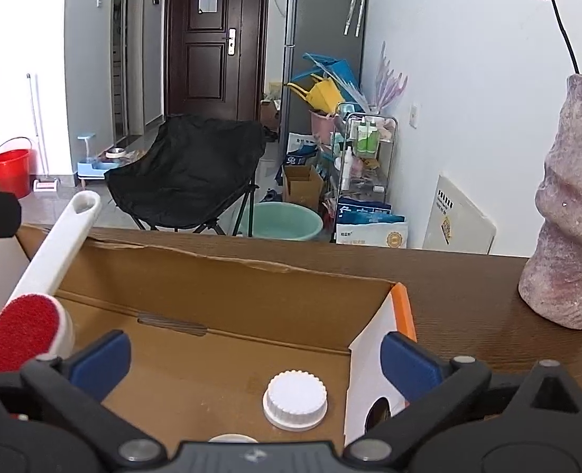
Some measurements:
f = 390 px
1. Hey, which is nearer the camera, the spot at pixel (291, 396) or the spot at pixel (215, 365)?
spot at pixel (291, 396)
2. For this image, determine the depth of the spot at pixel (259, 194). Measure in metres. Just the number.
2.370
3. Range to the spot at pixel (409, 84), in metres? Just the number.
1.636
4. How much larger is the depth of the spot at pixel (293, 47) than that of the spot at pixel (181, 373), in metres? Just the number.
2.289
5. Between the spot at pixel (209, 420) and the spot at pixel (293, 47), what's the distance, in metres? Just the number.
2.728
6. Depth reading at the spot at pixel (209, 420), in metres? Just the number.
0.220
